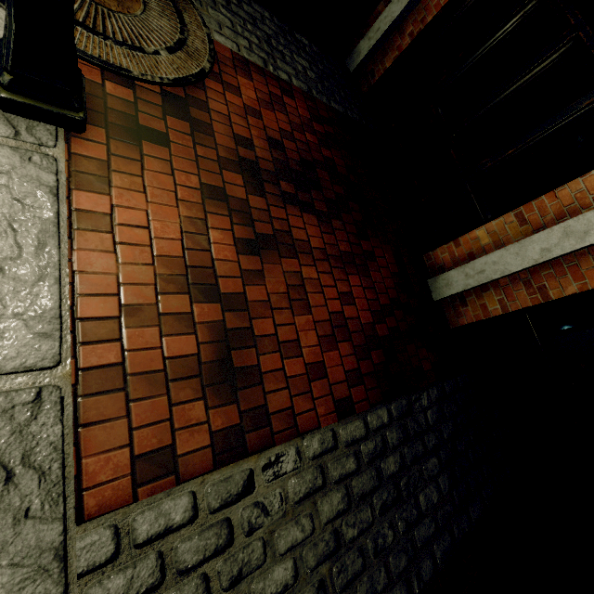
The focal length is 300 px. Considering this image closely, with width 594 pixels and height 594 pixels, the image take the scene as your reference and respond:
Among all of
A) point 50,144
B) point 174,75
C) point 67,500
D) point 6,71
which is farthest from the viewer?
point 174,75

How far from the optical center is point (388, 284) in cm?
334

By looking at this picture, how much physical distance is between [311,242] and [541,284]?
2.52 m

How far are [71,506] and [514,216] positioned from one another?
4348 millimetres

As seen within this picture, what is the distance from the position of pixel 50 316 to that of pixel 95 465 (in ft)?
2.36

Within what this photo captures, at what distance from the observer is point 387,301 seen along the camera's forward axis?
321cm

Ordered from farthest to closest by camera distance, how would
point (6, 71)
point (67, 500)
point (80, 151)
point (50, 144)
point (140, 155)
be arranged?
point (140, 155)
point (80, 151)
point (50, 144)
point (6, 71)
point (67, 500)

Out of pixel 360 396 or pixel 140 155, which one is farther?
pixel 360 396

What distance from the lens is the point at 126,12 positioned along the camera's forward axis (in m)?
2.37

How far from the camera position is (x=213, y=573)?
4.72ft

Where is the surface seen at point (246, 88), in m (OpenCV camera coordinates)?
(-0.52, -2.13, 3.03)

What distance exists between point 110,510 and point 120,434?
0.30 meters

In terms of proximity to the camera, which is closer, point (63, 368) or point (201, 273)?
point (63, 368)

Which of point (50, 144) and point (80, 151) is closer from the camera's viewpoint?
point (50, 144)

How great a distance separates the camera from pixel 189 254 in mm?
1988

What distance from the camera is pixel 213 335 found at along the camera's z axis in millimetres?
1886

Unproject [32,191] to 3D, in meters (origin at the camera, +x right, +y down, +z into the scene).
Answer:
(-1.38, -0.55, 1.55)

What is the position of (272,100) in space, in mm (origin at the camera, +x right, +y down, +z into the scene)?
(-270, -2155, 3260)

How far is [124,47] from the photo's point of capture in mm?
2230

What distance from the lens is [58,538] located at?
1176 mm

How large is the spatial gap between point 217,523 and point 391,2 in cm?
638

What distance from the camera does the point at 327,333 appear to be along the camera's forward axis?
8.18ft

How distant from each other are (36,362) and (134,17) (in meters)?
2.77
